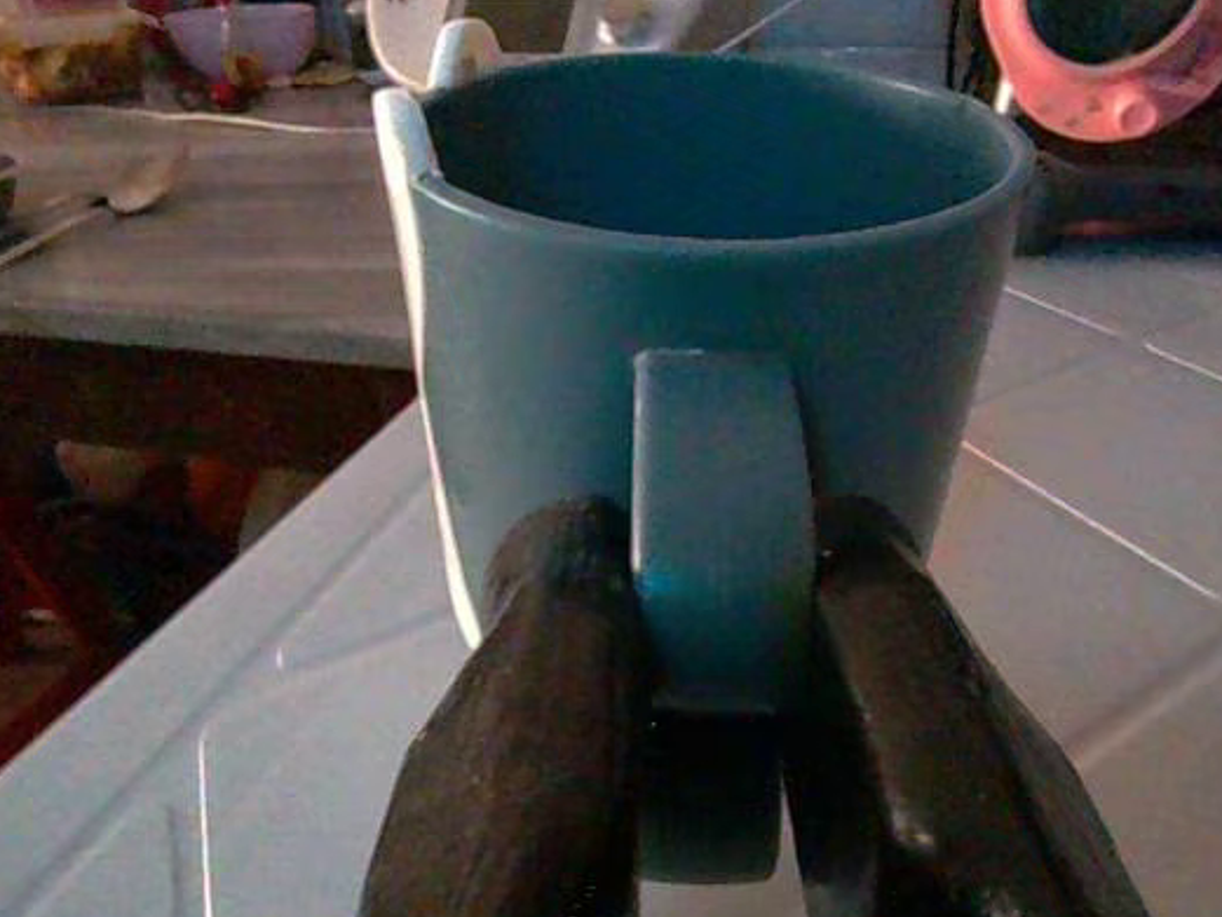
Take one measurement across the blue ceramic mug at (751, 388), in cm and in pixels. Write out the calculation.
True span ≈ 6.9 cm
Edge pixels: (414, 328), (963, 426)
Apparent span = √((963 − 414)² + (426 − 328)²) = 558 px
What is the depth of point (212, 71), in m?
0.896
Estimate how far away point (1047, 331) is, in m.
0.331
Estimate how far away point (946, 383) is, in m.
0.110
